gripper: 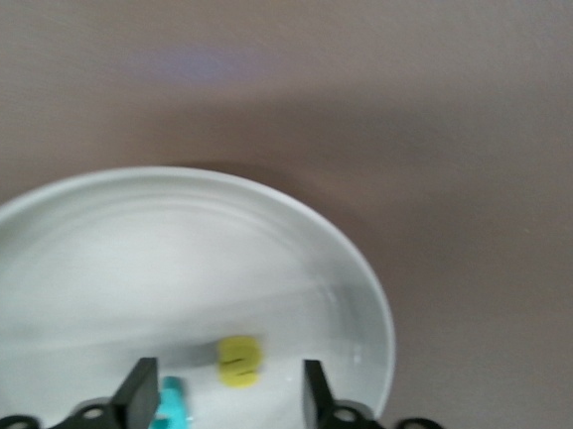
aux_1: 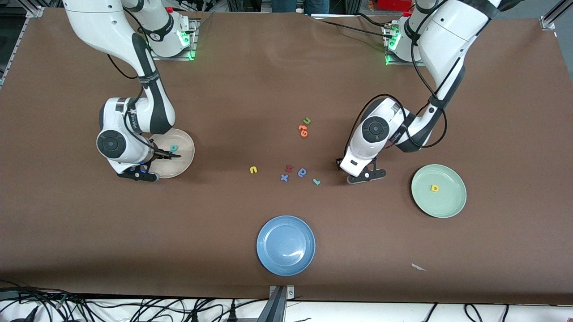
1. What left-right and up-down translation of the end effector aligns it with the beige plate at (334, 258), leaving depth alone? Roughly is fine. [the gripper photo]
right: 4 centimeters and up: 5 centimeters
